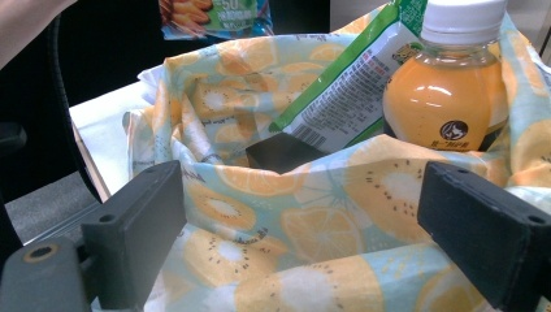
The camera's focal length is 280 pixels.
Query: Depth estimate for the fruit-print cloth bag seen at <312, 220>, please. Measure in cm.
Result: approx. 14.2 centimetres
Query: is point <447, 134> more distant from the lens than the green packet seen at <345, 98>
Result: no
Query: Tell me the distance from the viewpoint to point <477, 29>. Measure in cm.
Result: approx. 11.1 centimetres
